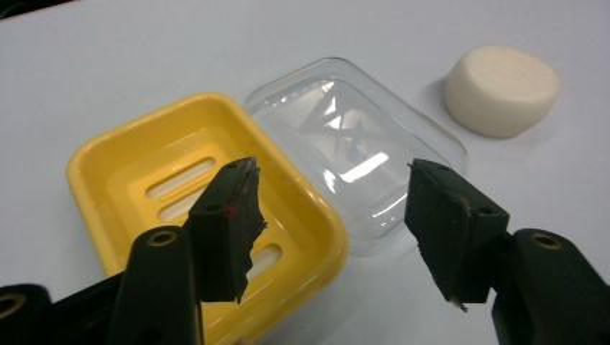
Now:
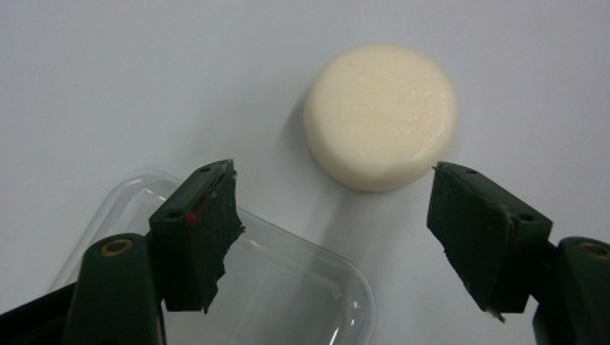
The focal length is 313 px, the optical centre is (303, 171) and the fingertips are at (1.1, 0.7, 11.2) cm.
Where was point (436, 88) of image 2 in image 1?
[546, 73]
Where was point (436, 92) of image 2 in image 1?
[546, 75]
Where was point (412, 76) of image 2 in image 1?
[532, 64]
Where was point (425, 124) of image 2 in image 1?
[537, 85]
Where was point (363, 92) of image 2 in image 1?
[496, 61]
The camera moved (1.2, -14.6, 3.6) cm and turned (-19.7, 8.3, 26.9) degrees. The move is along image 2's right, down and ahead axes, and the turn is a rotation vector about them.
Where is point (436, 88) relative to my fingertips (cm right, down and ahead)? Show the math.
Match in image 1: (546, 73)
Lens distortion: small
Corrected for the turn = (546, 73) rotated by (19.7, -8.3, -26.9) degrees = (426, -159)
Shift in y = -159 - 88 = -247 px
Pixels from centre = -159 - 171 = -330 px
Depth = (focal length * move down - pixels from centre * move ahead) / shift = (313 * (-14.6) - (-330) * 3.6) / (-247) = (-4569.8 - (-1188)) / (-247) = -3381.8 / (-247) = 13.7 cm
Right of the camera = (x - centre x) * depth / focal length = (436 - 303) * 13.7 / 313 = 5.8 cm
Down from the camera = (y - centre y) * depth / focal length = (88 - 171) * 13.7 / 313 = -3.6 cm
From the fingertips = (right, down, depth) - fingertips = (5.8, -3.6, 13.7) - (1.1, 0.7, 11.2) = (4.7, -4.3, 2.5) cm
Between the fingers? no
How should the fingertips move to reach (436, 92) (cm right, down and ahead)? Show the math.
Match in image 1: (546, 75)
Lens distortion: small
Corrected for the turn = (546, 75) rotated by (19.7, -8.3, -26.9) degrees = (427, -157)
Shift in y = -157 - 92 = -249 px
Pixels from centre = -157 - 171 = -328 px
Depth = (focal length * move down - pixels from centre * move ahead) / shift = (313 * (-14.6) - (-328) * 3.6) / (-249) = (-4569.8 - (-1180.8)) / (-249) = -3389 / (-249) = 13.6 cm
Right of the camera = (x - centre x) * depth / focal length = (436 - 303) * 13.6 / 313 = 5.8 cm
Down from the camera = (y - centre y) * depth / focal length = (92 - 171) * 13.6 / 313 = -3.4 cm
From the fingertips = (right, down, depth) - fingertips = (5.8, -3.4, 13.6) - (1.1, 0.7, 11.2) = (4.7, -4.1, 2.4) cm
Between the fingers? no
